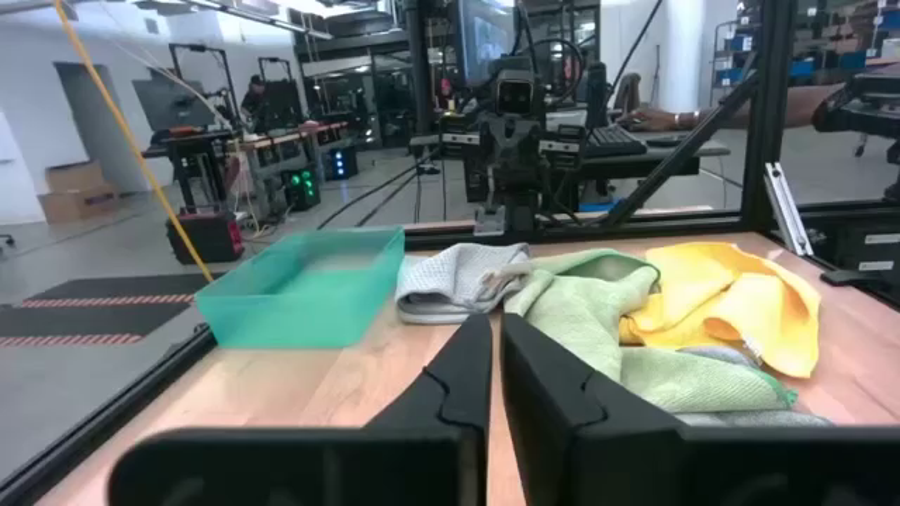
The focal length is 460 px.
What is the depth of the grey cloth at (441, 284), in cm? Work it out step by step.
Real size ≈ 14.7 cm
Endpoints: (397, 290), (521, 276)
Size in the image = √((521 - 397)² + (290 - 276)²) = 125 px
Distance from the camera = focal length · real size / size in the image = 460 · 14.7 / 125 = 54.1 cm
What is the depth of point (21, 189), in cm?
471.0
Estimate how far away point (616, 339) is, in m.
0.41
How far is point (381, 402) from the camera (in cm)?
39.7
